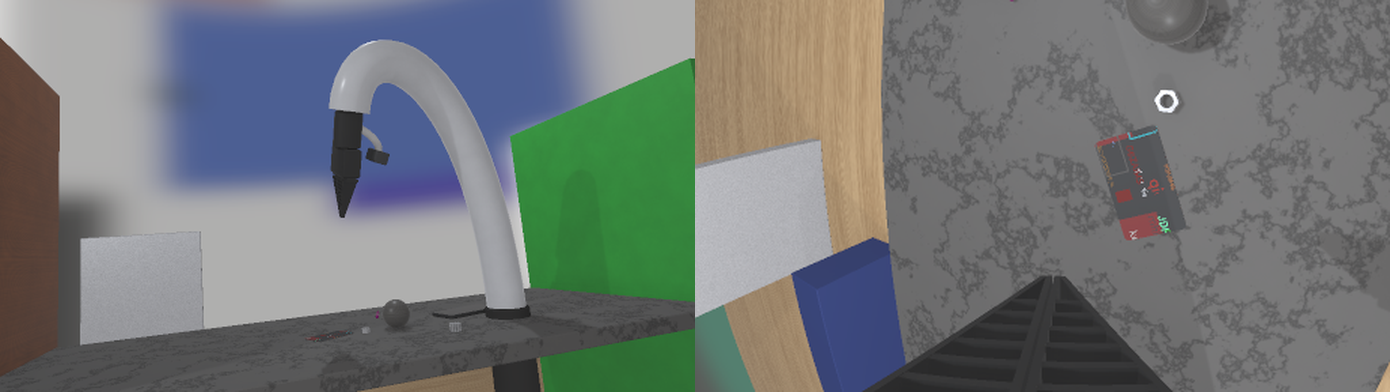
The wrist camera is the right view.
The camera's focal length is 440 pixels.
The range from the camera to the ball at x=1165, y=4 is 24.4 cm.
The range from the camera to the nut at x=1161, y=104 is 31.1 cm.
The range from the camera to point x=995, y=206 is 41.7 cm.
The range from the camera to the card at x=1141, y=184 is 34.1 cm.
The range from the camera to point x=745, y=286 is 174.9 cm.
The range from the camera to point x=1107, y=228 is 36.7 cm.
